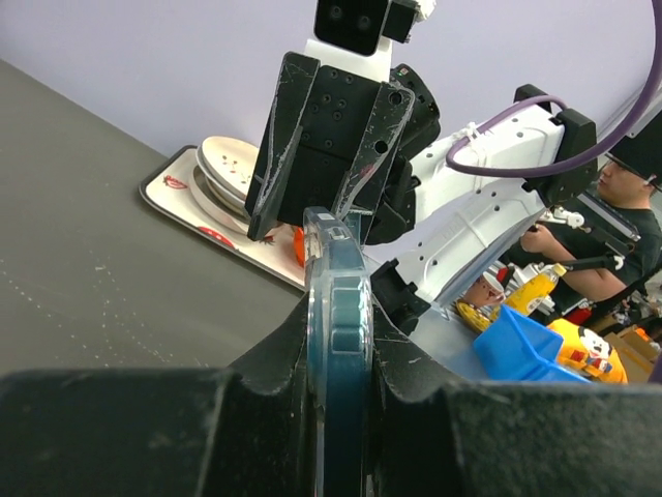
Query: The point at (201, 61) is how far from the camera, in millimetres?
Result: 713 mm
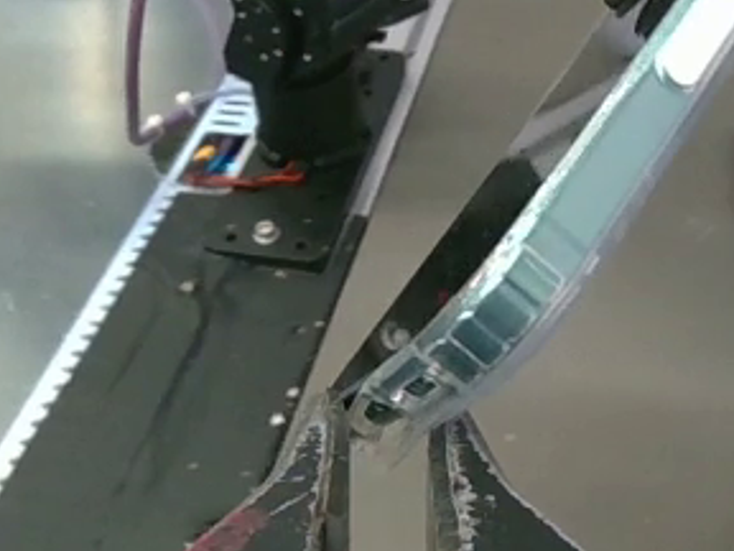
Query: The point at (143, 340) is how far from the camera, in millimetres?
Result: 512 mm
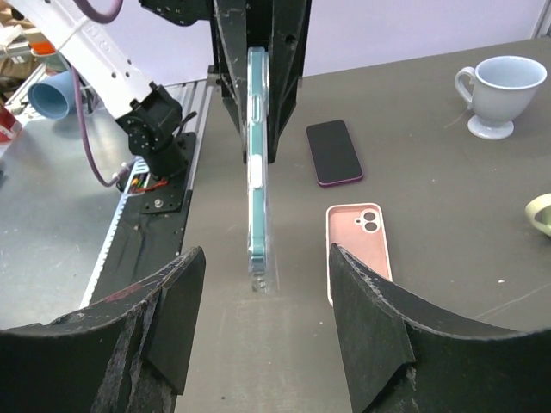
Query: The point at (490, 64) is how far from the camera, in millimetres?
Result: 495 mm
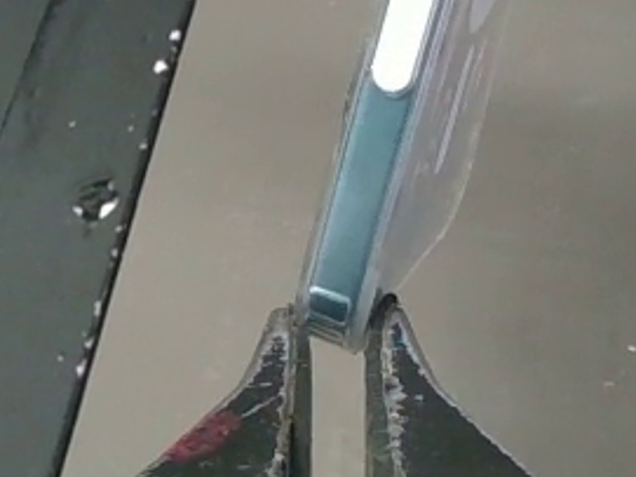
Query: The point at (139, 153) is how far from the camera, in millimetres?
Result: 375 mm
